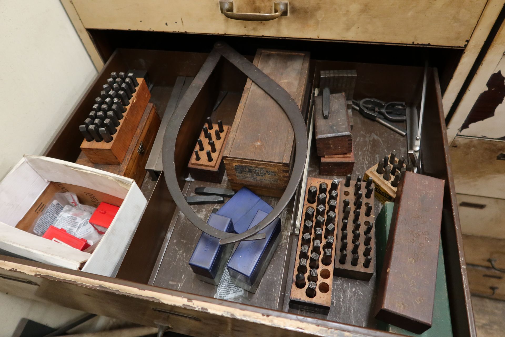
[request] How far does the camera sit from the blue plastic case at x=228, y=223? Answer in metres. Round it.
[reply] Around 0.64m.
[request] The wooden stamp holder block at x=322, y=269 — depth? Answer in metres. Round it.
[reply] Around 0.61m.
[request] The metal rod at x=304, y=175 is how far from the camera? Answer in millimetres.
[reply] Around 684mm.
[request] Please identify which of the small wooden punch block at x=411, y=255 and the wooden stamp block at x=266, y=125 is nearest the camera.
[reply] The small wooden punch block.
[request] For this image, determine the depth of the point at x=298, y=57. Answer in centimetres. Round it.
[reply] 76cm from the camera.
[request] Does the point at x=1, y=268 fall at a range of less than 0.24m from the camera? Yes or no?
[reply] No.
